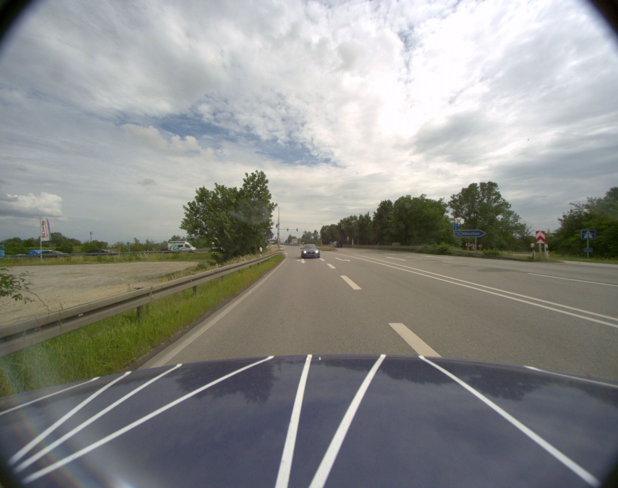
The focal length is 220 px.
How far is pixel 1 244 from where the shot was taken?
41.2 meters

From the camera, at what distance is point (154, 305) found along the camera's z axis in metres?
4.22

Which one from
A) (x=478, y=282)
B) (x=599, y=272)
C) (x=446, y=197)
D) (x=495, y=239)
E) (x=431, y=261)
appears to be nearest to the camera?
(x=478, y=282)

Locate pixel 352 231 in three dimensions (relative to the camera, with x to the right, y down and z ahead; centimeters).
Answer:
(1247, -451, 6314)

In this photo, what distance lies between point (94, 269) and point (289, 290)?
33044 millimetres

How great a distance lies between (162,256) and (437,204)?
1849 inches

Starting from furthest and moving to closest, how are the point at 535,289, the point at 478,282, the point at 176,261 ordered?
1. the point at 176,261
2. the point at 478,282
3. the point at 535,289

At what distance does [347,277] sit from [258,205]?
14.5m

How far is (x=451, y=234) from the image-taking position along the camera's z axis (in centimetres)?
2659

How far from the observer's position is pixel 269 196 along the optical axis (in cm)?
2206

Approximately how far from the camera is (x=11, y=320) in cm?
198

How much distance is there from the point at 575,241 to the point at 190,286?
39.8 metres

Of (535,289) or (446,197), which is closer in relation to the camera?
(535,289)

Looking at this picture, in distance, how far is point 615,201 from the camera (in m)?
33.6

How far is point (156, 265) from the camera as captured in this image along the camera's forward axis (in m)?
31.3

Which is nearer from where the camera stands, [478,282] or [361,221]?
[478,282]

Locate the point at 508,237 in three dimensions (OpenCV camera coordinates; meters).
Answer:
(56.16, -2.55, 61.40)

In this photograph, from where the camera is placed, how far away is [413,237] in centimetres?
3474

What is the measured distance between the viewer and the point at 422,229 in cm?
2863

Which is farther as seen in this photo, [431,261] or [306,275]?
[431,261]

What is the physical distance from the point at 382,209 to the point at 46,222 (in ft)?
194

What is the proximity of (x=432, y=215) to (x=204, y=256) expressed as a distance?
39620mm

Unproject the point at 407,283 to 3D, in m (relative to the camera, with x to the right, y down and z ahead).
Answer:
(3.65, 1.41, 8.16)
